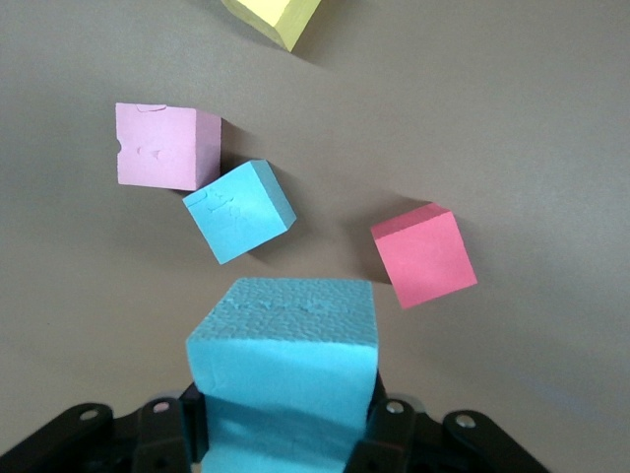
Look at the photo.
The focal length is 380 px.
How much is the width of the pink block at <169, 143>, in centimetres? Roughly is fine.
8 centimetres

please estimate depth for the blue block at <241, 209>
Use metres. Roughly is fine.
Somewhere near 0.29 metres.

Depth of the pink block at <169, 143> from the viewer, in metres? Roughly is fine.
0.28 metres from the camera.

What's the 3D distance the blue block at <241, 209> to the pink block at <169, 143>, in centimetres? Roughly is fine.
About 7 centimetres, straight-line.

